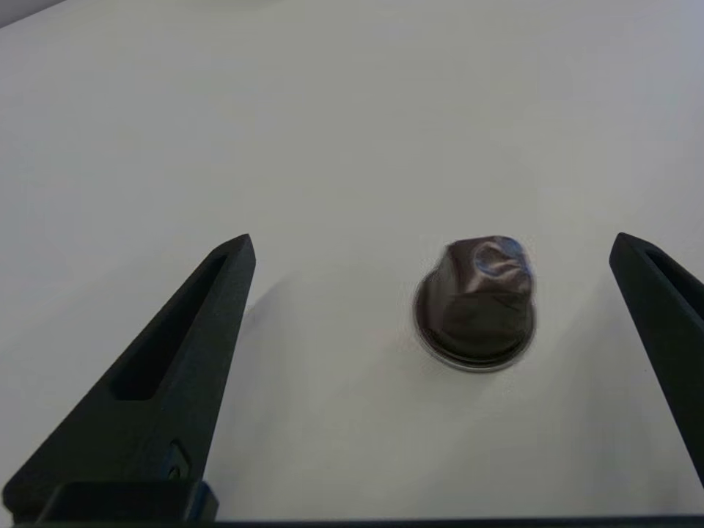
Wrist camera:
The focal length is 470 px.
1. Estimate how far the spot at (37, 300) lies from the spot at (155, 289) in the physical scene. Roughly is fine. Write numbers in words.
four centimetres
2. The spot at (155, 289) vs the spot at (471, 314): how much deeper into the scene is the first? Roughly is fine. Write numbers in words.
four centimetres
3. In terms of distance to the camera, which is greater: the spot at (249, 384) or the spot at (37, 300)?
the spot at (37, 300)
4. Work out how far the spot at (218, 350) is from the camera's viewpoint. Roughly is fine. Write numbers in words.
ten centimetres
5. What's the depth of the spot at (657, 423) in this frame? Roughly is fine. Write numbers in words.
twelve centimetres
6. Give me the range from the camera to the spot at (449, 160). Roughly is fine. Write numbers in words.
eighteen centimetres
